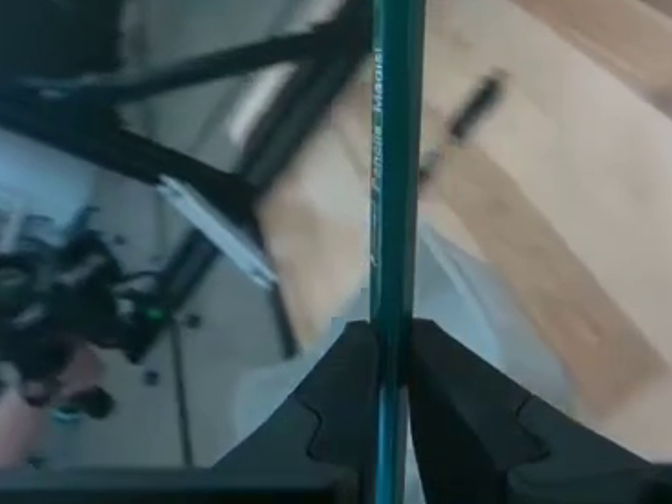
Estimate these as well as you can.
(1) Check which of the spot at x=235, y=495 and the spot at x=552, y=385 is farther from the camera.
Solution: the spot at x=552, y=385
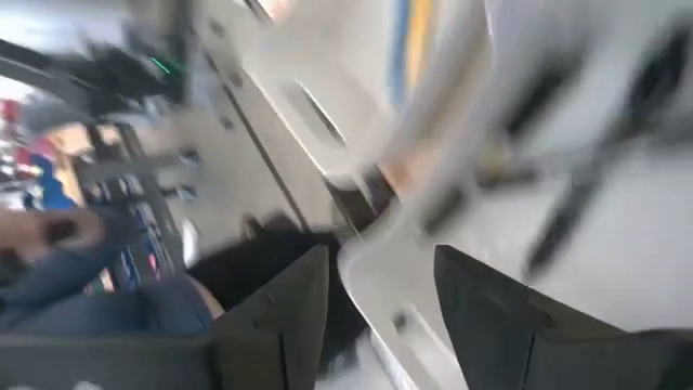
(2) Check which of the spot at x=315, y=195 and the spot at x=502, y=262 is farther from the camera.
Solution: the spot at x=315, y=195
